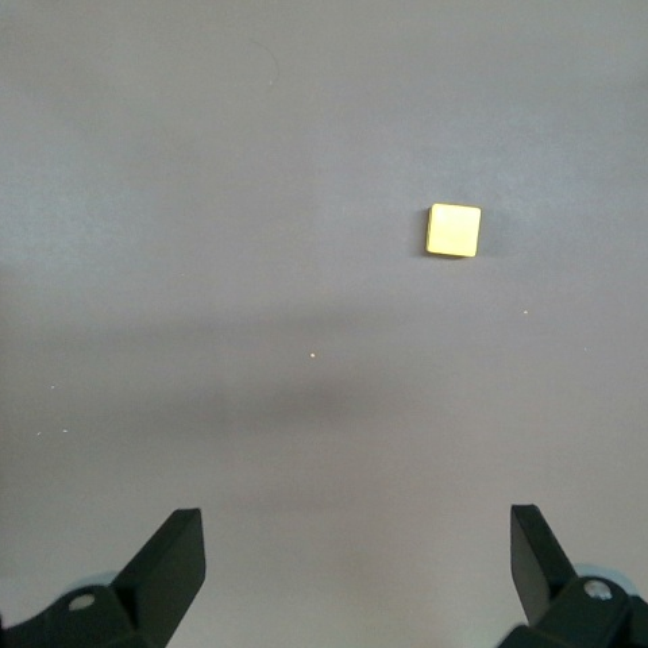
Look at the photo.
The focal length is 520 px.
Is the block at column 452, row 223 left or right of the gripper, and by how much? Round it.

Right by 3 in

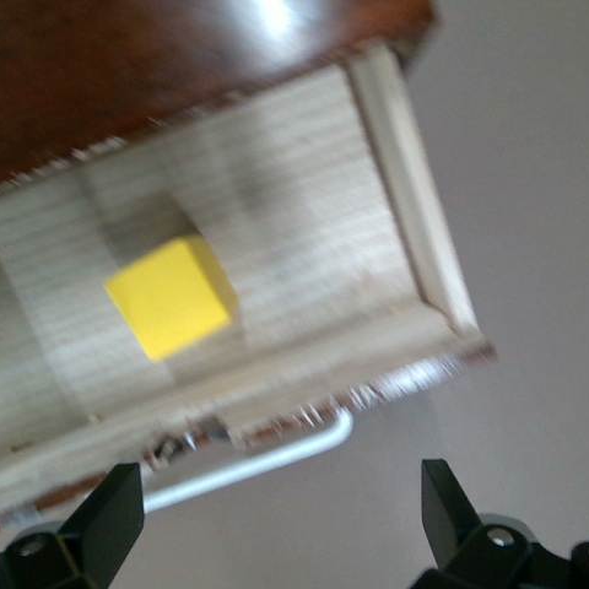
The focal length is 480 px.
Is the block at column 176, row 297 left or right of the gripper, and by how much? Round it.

Left by 2 in

